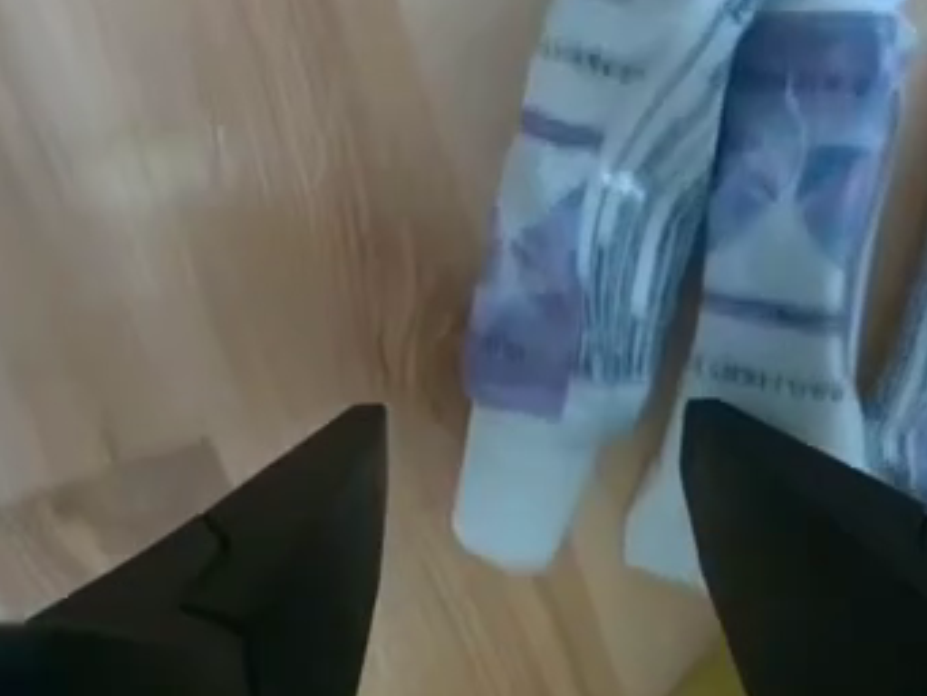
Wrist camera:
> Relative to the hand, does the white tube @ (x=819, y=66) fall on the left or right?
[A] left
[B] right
B
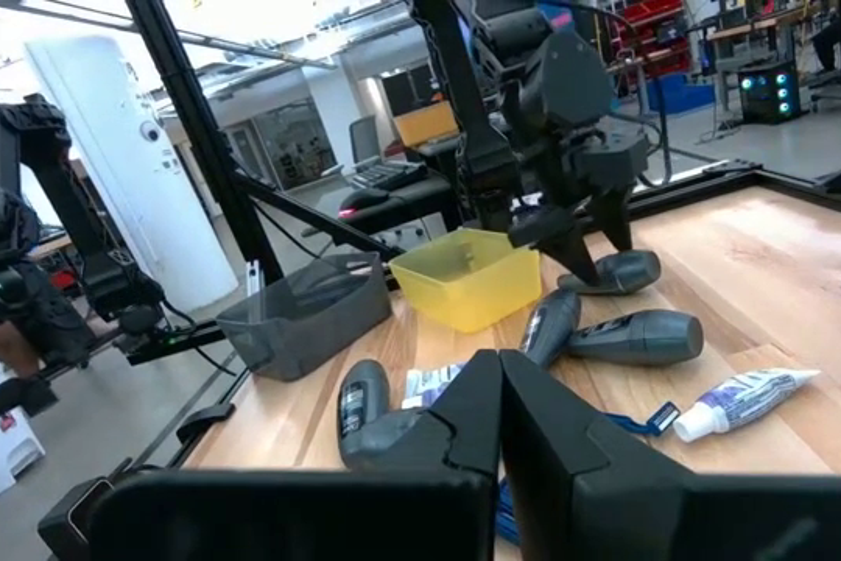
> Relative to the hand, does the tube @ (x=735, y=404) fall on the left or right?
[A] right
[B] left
A
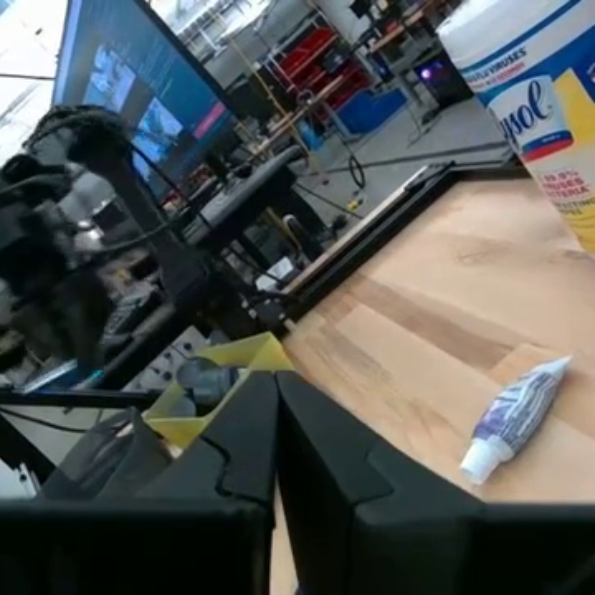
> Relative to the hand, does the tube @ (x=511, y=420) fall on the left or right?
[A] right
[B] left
A
